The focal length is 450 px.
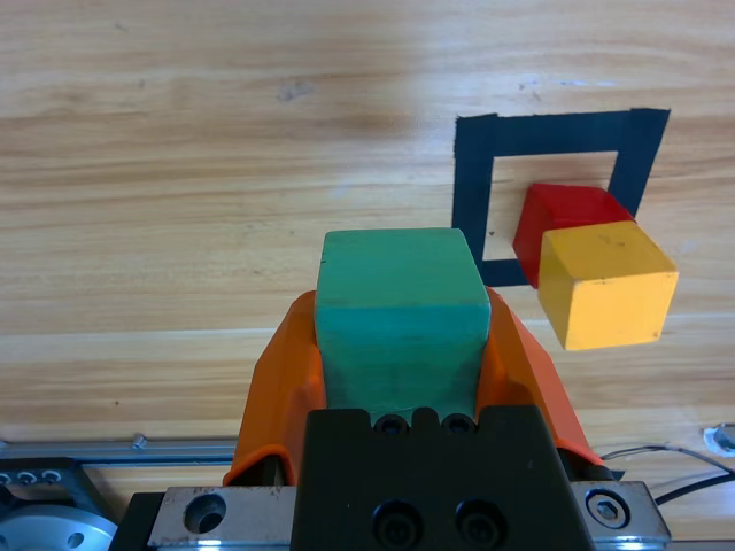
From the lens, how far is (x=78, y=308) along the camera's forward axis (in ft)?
0.94

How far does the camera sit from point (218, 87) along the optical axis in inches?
8.30

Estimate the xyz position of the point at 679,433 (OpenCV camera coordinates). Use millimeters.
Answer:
(250, 124, 357)

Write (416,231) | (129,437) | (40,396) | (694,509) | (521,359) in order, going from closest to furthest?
(521,359) → (416,231) → (40,396) → (129,437) → (694,509)

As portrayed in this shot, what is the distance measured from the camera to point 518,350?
0.337 feet

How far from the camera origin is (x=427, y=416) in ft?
0.27

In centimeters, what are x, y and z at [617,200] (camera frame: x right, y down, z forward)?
(13.5, -4.3, 24.2)

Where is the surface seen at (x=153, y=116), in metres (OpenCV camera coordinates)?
(-0.104, -0.079, 0.218)

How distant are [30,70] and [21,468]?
0.30 m

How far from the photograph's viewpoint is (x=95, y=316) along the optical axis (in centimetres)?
29.1

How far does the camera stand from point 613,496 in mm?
72

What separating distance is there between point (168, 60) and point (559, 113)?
185 millimetres

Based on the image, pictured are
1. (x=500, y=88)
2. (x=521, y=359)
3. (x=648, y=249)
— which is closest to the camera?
(x=521, y=359)

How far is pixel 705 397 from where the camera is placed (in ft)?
1.09

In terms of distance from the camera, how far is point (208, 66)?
0.20 metres

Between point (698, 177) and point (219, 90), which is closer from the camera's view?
point (219, 90)

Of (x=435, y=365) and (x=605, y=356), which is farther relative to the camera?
(x=605, y=356)

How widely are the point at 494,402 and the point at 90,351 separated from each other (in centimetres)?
30.1

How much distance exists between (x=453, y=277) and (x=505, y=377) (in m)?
0.03

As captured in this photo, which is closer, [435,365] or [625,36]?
[435,365]

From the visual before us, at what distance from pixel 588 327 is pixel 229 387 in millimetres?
246

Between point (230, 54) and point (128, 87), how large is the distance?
0.173 ft

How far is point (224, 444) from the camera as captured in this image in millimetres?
357
